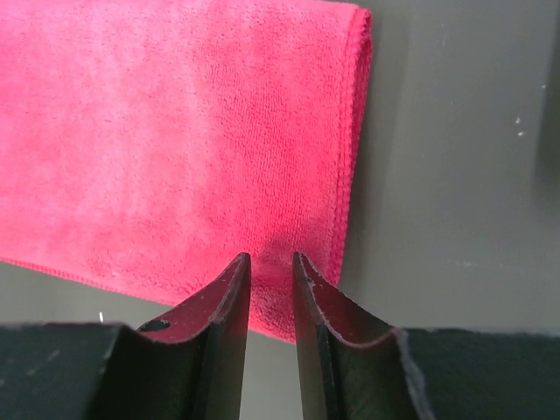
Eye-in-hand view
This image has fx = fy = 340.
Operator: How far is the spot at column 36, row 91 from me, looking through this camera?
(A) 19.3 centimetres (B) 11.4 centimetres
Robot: A
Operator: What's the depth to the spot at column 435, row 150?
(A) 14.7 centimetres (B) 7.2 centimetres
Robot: A
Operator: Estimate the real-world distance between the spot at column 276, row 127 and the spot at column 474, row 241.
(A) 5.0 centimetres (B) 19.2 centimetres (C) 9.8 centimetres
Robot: C
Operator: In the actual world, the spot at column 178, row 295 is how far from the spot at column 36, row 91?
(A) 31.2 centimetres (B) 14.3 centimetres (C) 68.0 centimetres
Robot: B
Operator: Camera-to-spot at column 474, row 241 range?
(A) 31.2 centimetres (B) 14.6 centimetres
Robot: B
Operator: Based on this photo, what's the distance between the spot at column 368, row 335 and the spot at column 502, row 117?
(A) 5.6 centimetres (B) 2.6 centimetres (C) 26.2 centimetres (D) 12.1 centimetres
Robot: D
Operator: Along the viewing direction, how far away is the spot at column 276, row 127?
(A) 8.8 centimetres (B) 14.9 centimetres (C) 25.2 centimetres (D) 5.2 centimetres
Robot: B
